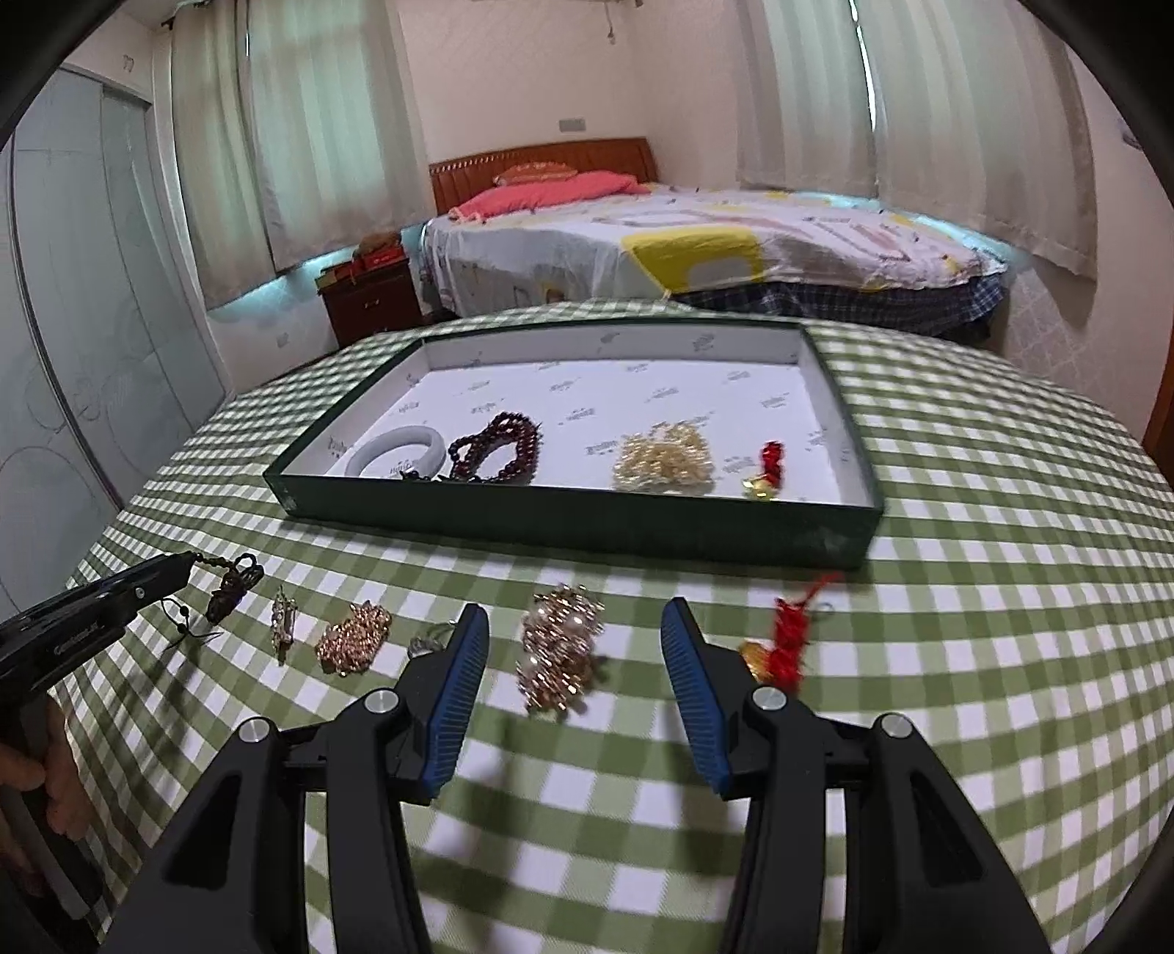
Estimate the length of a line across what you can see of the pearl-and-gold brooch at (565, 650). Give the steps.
True size ≈ 2.6 cm
Opposite edges: (521, 645), (593, 654)
Size in pixels = √((593 − 521)² + (654 − 645)²) = 73 px
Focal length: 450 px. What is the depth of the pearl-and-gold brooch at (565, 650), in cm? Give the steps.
Distance from the camera = focal length × true size / size in pixels = 450 × 2.6 / 73 = 16.0 cm
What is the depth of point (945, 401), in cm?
24.7
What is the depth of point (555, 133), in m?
1.976
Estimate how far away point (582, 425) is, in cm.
27.5
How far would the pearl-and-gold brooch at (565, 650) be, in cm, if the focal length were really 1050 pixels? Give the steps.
Distance from the camera = focal length × true size / size in pixels = 1050 × 2.6 / 73 = 37.4 cm
